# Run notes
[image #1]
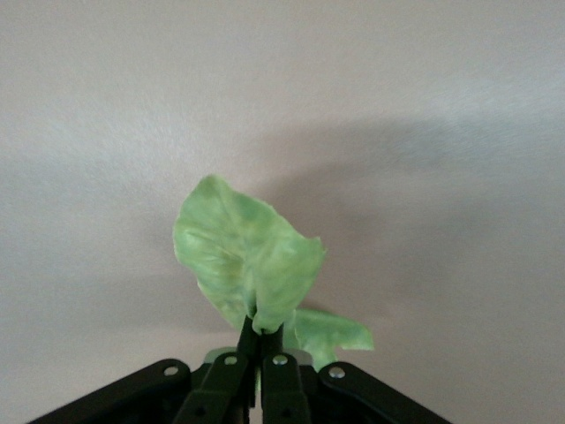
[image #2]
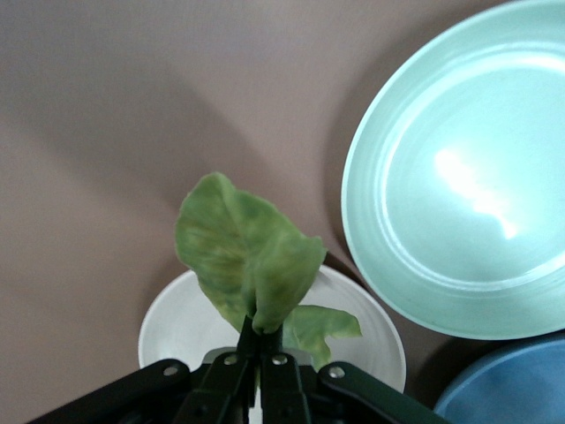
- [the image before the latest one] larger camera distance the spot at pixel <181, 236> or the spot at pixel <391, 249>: the spot at pixel <391, 249>
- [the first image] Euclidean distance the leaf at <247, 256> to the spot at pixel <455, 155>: 15.1 cm
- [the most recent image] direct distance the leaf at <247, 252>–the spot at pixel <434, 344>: 19.3 cm
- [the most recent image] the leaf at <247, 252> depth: 14.2 cm
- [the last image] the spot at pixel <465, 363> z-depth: 26.3 cm
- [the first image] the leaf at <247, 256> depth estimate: 14.7 cm
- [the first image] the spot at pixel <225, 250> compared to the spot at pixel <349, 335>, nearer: the spot at pixel <225, 250>
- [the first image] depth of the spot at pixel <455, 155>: 21.5 cm
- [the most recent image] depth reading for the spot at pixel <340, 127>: 21.4 cm
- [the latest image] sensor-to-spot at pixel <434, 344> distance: 25.9 cm
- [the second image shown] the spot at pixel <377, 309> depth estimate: 22.9 cm
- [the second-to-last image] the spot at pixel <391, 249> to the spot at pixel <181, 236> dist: 13.7 cm
